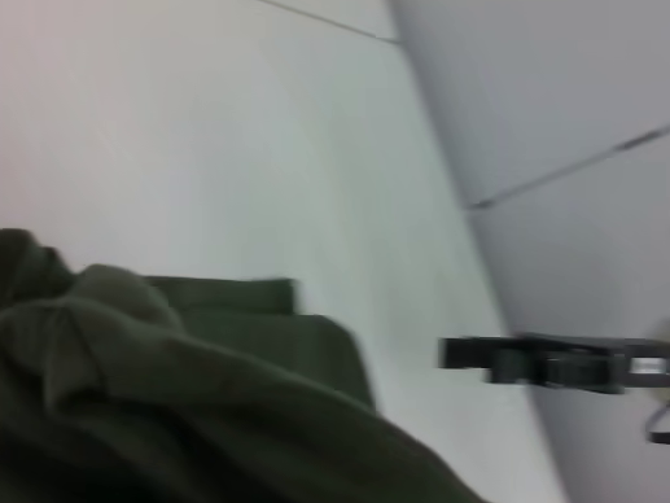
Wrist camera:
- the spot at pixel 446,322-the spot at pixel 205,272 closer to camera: The spot at pixel 205,272.
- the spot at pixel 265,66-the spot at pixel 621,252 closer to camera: The spot at pixel 265,66.
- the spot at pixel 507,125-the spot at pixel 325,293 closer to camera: The spot at pixel 325,293.
